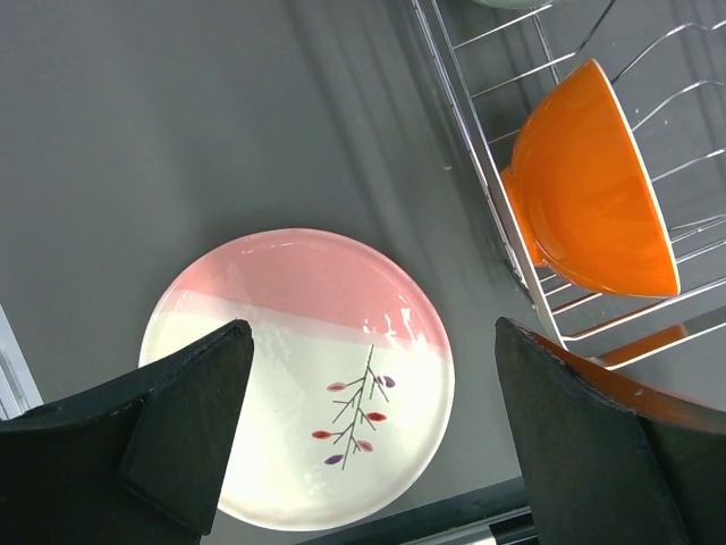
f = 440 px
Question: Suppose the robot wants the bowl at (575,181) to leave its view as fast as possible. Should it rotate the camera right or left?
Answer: left

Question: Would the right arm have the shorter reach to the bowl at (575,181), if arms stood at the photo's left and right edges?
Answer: yes

